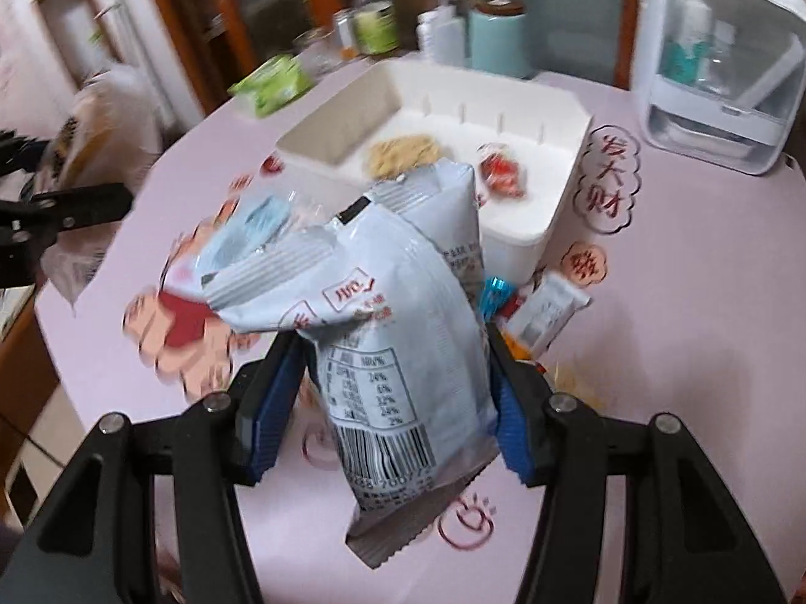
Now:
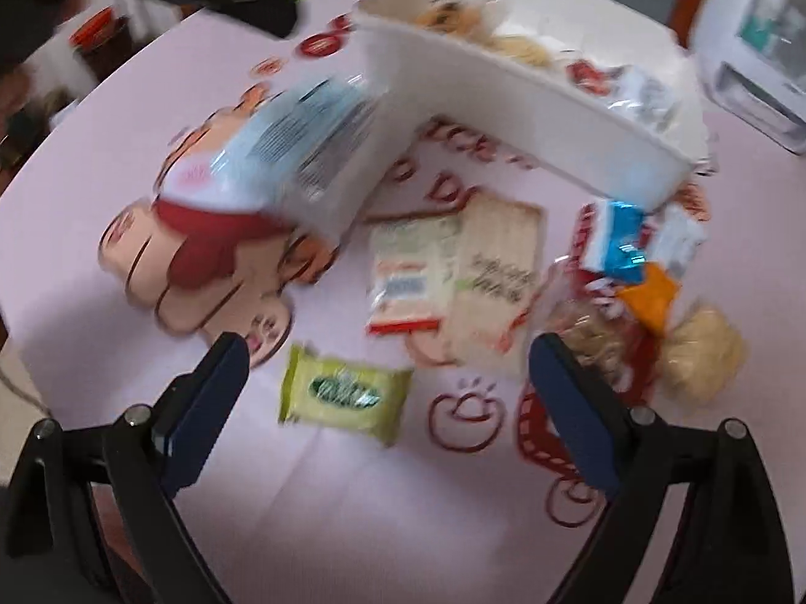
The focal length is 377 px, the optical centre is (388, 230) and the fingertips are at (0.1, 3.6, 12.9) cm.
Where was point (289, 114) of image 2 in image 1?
[239, 230]
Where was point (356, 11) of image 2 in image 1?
[274, 152]
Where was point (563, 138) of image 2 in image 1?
[438, 234]
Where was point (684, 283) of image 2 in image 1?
[554, 345]
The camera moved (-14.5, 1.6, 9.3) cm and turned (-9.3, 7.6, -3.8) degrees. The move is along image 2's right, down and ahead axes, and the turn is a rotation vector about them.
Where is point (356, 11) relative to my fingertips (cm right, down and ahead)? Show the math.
Match in image 1: (274, 152)
Lens distortion: significant, but it mostly cancels in the depth
Corrected for the turn = (274, 152) rotated by (9.3, -7.6, 3.8) degrees = (217, 69)
Disparity in x = 217 - 356 = -139 px
Pixels from centre = 217 - 388 = -171 px
Depth = (focal length * move right - pixels from centre * move ahead) / disparity = (377 * (-14.5) - (-171) * 9.3) / (-139) = (-5466.5 - (-1590.3)) / (-139) = -3876.2 / (-139) = 27.9 cm
Right of the camera ~ -2.7 cm
Down from the camera ~ -18.5 cm
From the fingertips = (right, down, depth) - fingertips = (-2.7, -18.5, 27.9) - (0.1, 3.6, 12.9) = (-2.8, -22.1, 15.0) cm
Is that point where the fingertips would close? no
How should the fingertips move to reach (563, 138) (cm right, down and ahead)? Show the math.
Match in image 1: (438, 234)
Lens distortion: too large to triangulate
Depth by eye ~ 26.0 cm
Right of the camera ~ 13.4 cm
Down from the camera ~ -7.1 cm
From the fingertips = (right, down, depth) - fingertips = (13.4, -7.1, 26.0) - (0.1, 3.6, 12.9) = (13.3, -10.7, 13.1) cm
Is that point where the fingertips would close? no
